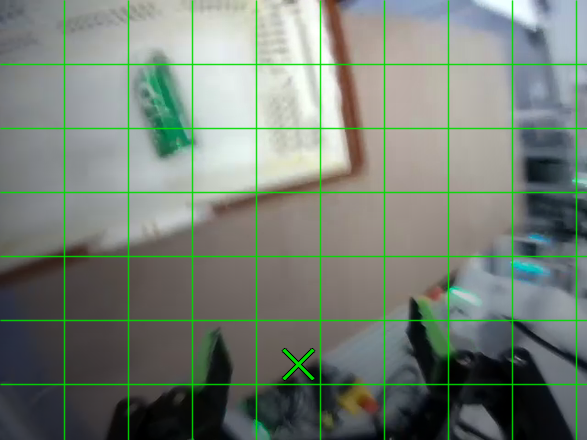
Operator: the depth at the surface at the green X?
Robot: 50.5 cm.
